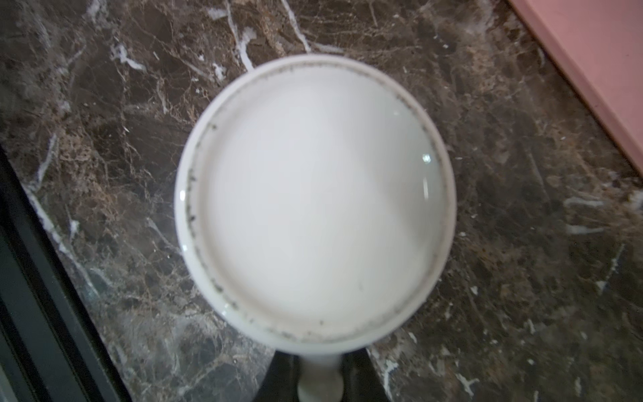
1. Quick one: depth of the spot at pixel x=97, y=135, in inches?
Looks like 6.3 in.
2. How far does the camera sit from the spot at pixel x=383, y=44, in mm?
Its depth is about 158 mm.
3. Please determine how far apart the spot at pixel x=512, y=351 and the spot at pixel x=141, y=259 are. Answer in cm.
I'd say 24.8 cm.
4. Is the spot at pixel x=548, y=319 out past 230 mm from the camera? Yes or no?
No.
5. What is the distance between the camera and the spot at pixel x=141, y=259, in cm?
The depth is 15.3 cm.
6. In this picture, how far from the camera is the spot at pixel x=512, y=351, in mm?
Close to 141 mm.
